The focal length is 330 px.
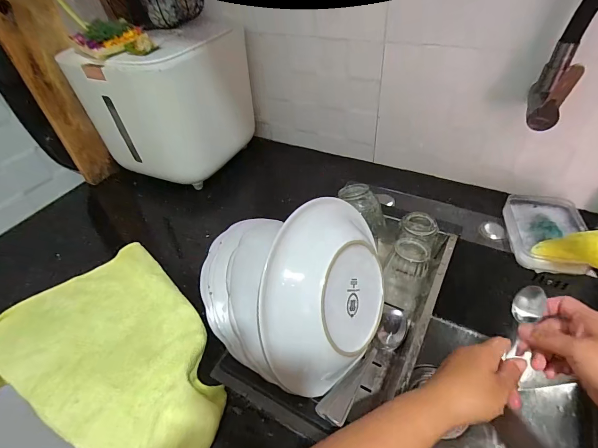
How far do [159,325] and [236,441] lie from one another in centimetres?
18.5

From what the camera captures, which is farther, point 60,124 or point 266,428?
point 60,124

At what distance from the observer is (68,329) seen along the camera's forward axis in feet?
1.509

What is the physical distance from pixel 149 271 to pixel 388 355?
14.44 inches

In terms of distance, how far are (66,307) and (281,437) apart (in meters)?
0.366

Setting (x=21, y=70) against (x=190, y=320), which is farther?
(x=21, y=70)

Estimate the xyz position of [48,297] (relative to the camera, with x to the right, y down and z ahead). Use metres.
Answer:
(-0.374, 0.109, 0.498)

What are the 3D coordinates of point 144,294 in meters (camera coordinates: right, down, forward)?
(-0.226, 0.103, 0.490)

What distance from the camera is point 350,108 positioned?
2.128 ft

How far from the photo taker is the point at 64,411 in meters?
0.380

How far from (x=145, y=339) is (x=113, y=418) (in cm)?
9.4

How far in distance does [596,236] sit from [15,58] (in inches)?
35.95

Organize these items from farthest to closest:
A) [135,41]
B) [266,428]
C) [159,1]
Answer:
[159,1], [135,41], [266,428]

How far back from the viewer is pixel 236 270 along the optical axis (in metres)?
0.368

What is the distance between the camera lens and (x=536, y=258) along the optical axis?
46.3 centimetres

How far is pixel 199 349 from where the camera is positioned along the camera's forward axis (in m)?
0.411

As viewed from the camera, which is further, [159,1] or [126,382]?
[159,1]

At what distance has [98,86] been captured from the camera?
0.538m

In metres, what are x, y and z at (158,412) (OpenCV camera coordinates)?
(-0.155, 0.208, 0.369)

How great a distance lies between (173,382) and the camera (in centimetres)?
38.8

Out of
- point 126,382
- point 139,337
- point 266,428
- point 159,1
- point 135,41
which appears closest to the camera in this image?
point 266,428

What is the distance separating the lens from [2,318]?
0.468 m

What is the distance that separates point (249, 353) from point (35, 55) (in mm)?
622
